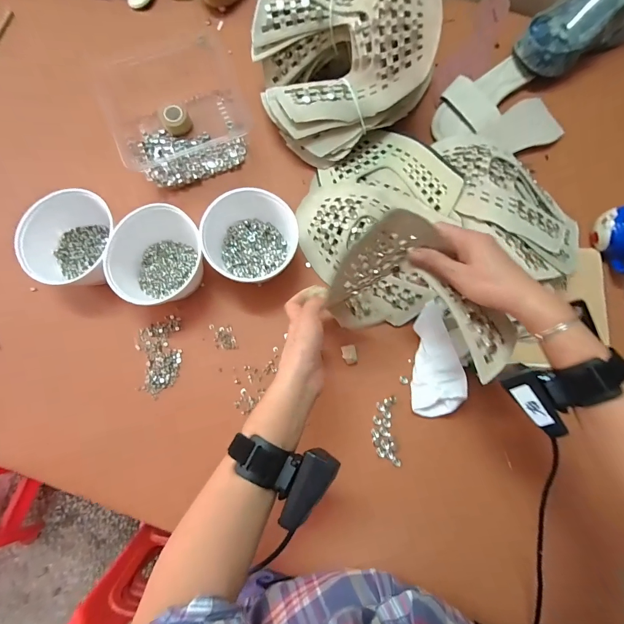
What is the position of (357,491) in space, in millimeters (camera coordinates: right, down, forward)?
(66, 260, 507)

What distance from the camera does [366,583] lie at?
0.39m

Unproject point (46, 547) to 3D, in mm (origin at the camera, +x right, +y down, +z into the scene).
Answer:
(-891, 790, 1173)

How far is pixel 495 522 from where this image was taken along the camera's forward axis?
1.542ft

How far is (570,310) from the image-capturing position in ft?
1.05

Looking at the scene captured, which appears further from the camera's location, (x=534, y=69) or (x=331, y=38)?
(x=534, y=69)

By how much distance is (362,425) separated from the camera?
1.720 ft

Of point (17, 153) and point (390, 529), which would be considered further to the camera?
point (17, 153)

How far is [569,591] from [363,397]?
40.8 centimetres

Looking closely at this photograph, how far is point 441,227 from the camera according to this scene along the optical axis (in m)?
0.36

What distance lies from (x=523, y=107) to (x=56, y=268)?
0.78m

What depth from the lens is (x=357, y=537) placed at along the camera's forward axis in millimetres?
487

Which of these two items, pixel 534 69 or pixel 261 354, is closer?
pixel 261 354

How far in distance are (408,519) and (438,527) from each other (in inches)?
1.63

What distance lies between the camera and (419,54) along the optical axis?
48.2 cm

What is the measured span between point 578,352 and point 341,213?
0.34m

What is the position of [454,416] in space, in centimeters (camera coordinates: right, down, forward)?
(20.6, 15.1, 50.6)

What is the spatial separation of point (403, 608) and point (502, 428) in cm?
28.6

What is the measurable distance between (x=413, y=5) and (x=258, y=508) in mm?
613

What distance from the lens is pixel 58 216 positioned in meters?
0.51

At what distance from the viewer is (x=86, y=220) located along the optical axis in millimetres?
542
